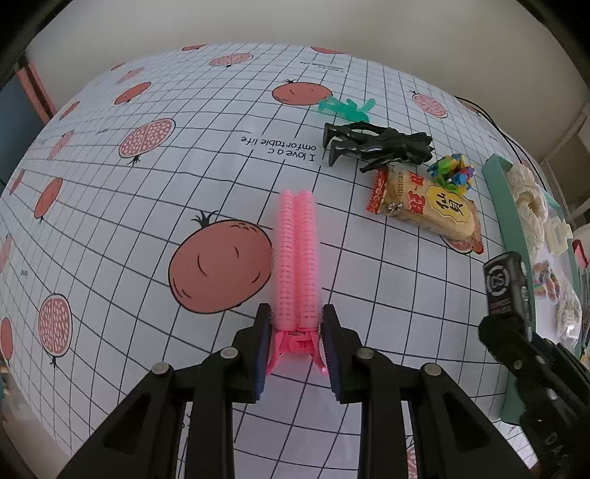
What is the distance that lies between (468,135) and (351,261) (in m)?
0.288

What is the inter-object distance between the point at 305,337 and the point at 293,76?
0.299 metres

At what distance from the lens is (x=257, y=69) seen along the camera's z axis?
9.34 inches

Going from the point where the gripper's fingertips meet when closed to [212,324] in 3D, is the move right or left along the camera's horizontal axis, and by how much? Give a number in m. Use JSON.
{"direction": "left", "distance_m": 0.048}

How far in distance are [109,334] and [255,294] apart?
0.376 feet

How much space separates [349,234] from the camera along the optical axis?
0.493 feet

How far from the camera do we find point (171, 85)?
0.738 ft

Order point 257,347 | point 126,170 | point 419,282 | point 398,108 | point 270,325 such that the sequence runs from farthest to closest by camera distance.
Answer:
point 398,108, point 126,170, point 419,282, point 270,325, point 257,347

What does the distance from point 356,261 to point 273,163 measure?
3.88 inches

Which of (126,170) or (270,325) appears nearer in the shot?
(270,325)

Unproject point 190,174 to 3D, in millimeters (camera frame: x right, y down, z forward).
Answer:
(-84, -65, 162)

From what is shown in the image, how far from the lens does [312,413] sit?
0.356 ft

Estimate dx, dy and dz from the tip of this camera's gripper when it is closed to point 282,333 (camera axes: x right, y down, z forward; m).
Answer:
(-0.005, 0.004, -0.025)

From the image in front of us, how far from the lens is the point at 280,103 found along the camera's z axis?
202 mm

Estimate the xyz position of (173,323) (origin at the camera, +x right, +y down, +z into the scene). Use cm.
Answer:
(-7.5, 4.3, 12.2)

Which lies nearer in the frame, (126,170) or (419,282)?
(419,282)

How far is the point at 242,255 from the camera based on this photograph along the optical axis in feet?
0.462

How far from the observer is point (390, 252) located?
147 millimetres

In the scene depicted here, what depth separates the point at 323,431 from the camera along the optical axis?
10.4cm

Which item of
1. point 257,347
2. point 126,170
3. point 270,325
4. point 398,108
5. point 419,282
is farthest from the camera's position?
point 398,108

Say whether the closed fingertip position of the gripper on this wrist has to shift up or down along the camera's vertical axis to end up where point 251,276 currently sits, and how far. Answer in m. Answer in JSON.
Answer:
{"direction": "up", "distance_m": 0.021}

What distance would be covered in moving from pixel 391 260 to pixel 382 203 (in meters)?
0.041

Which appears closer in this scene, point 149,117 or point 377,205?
point 377,205

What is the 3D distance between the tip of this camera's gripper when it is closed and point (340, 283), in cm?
3.4

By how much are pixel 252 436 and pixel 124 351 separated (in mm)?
100

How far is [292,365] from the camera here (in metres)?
0.119

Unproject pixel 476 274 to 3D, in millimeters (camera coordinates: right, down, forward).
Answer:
(154, 17, 145)
